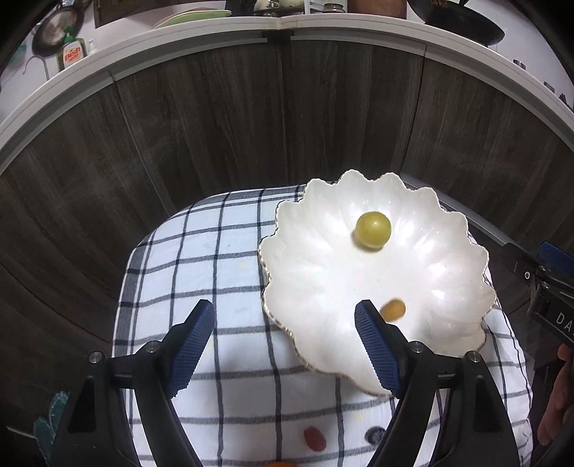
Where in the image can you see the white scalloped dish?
(323, 273)
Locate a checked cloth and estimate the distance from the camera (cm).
(215, 273), 28.1cm
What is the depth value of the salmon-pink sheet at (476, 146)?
I don't see any salmon-pink sheet in this image.
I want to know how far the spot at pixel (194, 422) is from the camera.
The depth is 16.2cm.
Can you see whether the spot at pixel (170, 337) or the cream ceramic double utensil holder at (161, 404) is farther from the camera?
I can't answer that: there isn't a cream ceramic double utensil holder in the photo.
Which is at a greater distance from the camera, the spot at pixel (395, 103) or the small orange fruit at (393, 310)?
I think the spot at pixel (395, 103).
